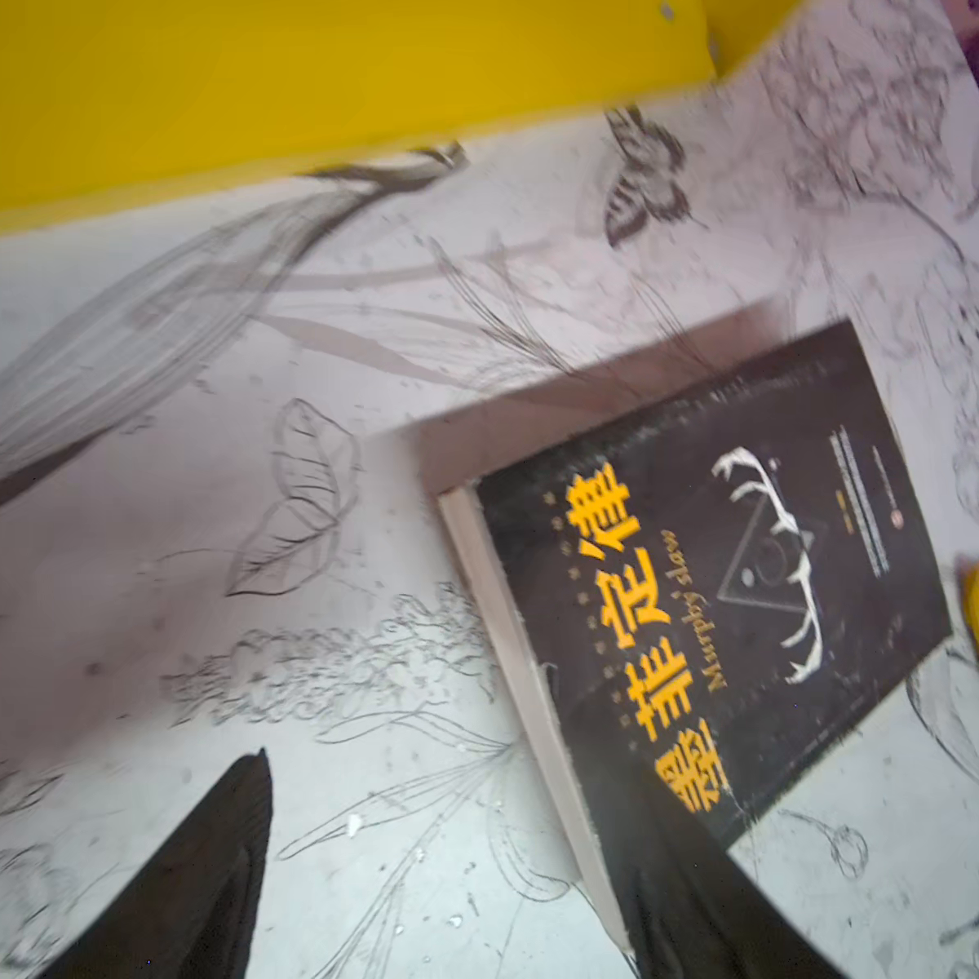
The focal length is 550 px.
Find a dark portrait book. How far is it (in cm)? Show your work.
Position in the image: (697, 559)
Edges: (643, 408), (788, 787)
Size in pixels = √((788 − 643)² + (787 − 408)²) = 406 px
Real size ≈ 14.3 cm
Depth = focal length × real size ÷ size in pixels = 550 × 14.3 ÷ 406 = 19.4 cm
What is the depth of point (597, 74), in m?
0.26
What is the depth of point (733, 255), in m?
0.29
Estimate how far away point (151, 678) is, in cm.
16.4
